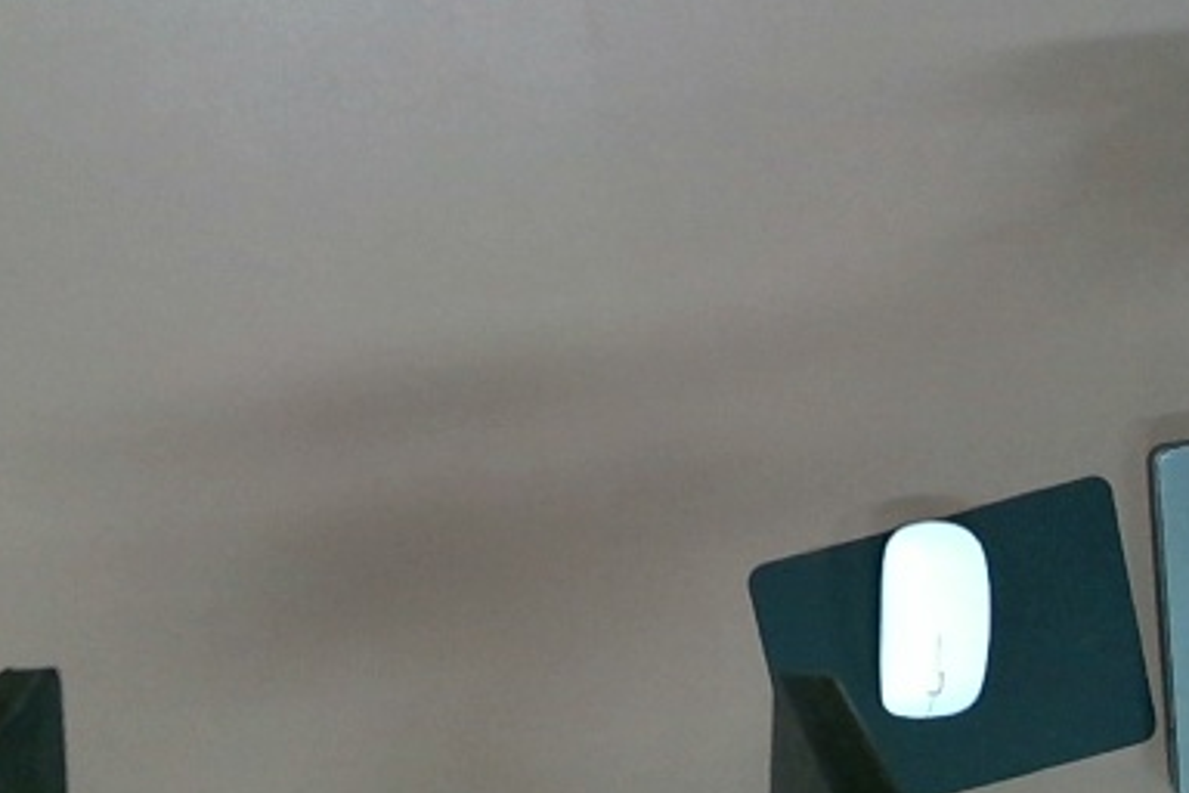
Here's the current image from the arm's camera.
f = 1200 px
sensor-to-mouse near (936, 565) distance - 645 millimetres.
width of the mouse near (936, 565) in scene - 60 millimetres.
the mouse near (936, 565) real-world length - 112 millimetres.
